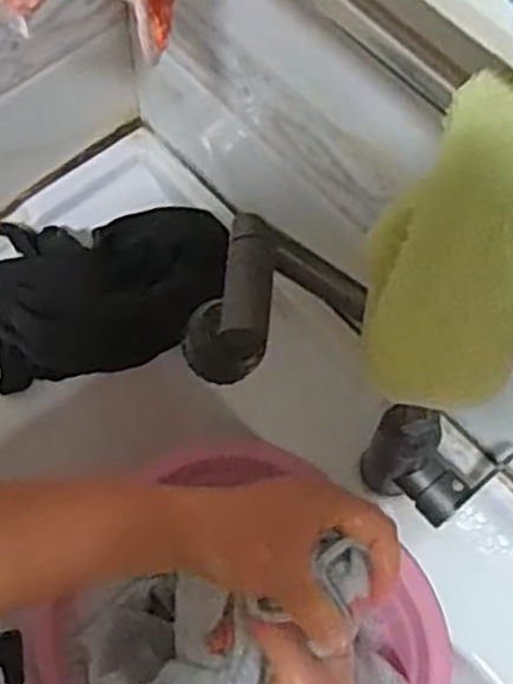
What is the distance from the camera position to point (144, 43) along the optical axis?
47.0 centimetres

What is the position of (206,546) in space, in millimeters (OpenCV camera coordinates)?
(-26, 105, 405)

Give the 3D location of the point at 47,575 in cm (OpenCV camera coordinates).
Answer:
(-10.7, 11.9, 40.0)

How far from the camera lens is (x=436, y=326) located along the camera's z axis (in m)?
0.42

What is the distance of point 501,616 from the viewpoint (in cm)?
67.7

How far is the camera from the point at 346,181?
2.043ft

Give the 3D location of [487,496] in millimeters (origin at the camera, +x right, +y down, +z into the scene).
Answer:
(197, 133, 690)

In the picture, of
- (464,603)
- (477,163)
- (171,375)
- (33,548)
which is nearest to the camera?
(477,163)

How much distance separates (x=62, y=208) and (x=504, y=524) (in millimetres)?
511

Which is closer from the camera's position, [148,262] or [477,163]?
[477,163]

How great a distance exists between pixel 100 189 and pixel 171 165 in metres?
0.07

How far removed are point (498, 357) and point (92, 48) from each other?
505mm

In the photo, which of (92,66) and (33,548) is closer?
(33,548)

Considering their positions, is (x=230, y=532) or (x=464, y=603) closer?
(x=230, y=532)

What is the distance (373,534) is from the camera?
16.31 inches

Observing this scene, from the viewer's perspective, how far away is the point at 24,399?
75.2cm

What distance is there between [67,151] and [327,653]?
56.8cm

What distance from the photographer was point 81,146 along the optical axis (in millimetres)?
817

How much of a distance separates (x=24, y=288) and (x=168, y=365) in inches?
5.81

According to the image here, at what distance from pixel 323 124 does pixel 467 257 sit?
262 mm

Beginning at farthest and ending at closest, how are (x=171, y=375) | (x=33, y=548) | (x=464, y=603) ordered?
1. (x=171, y=375)
2. (x=464, y=603)
3. (x=33, y=548)

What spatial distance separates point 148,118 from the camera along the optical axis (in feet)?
2.76

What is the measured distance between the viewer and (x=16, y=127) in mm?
738
